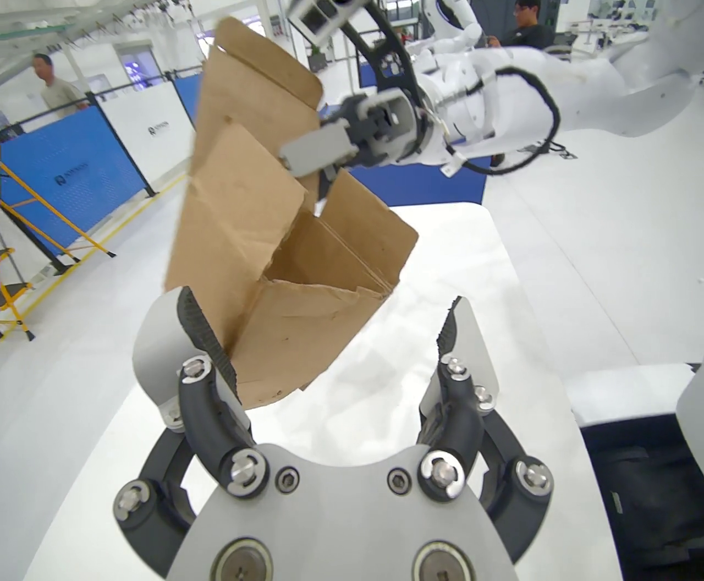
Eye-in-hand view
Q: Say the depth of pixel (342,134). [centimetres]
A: 17.6 cm
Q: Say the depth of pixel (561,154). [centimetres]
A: 216.9 cm
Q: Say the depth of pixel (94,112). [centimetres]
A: 246.6 cm
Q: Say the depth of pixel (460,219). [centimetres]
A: 55.9 cm
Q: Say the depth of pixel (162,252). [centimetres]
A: 212.0 cm
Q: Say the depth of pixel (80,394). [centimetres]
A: 124.8 cm
